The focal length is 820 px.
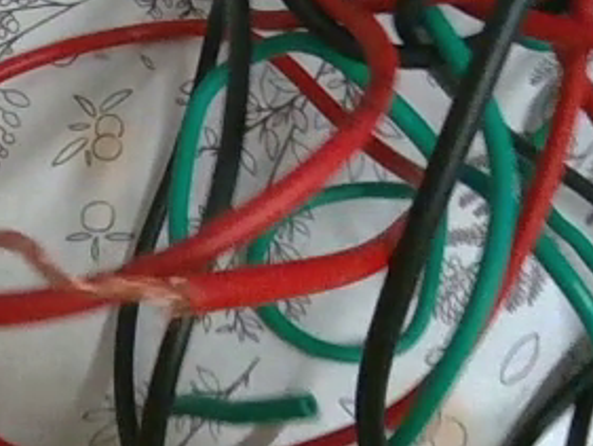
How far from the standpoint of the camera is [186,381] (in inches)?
5.29

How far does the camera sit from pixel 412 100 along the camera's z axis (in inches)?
6.41

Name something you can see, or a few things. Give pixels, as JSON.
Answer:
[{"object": "black cable", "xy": [431, 227]}, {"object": "red cable", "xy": [115, 296]}, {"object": "green cable", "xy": [471, 332]}]

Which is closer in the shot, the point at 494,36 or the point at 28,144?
the point at 494,36

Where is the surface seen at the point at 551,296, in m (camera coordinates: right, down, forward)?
(0.046, 0.013, 0.160)

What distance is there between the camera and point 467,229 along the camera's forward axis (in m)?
0.158

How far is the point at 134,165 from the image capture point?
0.142m

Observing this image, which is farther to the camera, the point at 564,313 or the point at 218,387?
the point at 564,313

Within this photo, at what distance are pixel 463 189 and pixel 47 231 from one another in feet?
0.254

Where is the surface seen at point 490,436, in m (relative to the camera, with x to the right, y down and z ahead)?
(0.033, 0.037, 0.148)

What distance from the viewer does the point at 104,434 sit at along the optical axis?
12.8 centimetres

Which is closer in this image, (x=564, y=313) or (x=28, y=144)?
(x=28, y=144)

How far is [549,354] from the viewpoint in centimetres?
15.6

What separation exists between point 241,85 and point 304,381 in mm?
53

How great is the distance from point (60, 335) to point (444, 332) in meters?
0.067

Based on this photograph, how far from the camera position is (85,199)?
137 millimetres

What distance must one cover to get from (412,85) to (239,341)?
61 mm

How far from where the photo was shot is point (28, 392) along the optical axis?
12.6cm
